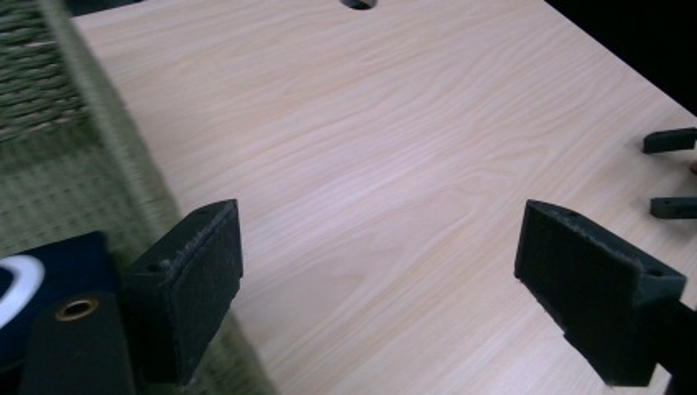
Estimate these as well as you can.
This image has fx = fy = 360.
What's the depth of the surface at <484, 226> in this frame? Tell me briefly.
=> Around 12.0 inches.
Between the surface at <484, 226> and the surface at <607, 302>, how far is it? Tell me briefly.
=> Around 9.5 inches.
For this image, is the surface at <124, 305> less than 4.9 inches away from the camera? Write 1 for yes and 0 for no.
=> 1
